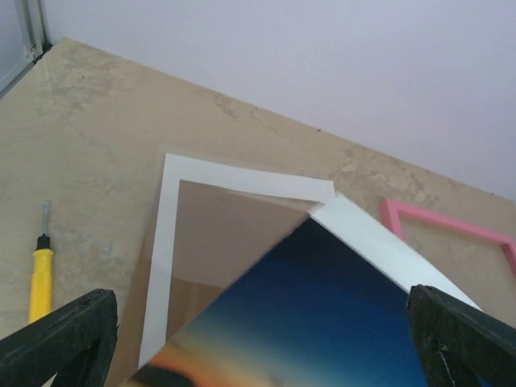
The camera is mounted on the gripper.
In the gripper's forward direction, the gap from the tips to the yellow-handled screwdriver at x=40, y=306 measures 0.16 m.
Aligning the TCP with the yellow-handled screwdriver at x=40, y=306 requires a shift to the left.
